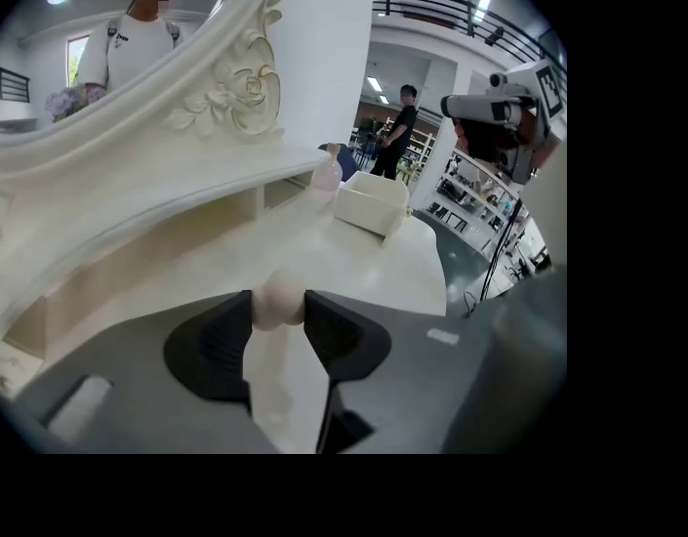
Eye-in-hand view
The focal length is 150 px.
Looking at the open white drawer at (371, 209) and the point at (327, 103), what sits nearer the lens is the open white drawer at (371, 209).
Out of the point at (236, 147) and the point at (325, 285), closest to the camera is the point at (325, 285).
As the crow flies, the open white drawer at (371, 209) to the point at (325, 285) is six inches.
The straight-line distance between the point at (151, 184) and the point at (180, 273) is four inches.
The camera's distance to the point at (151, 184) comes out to five inches.
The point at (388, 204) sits eight inches from the camera.
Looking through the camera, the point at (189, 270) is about six inches away.
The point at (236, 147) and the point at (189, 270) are nine inches apart.
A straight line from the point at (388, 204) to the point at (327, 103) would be eighteen inches long.
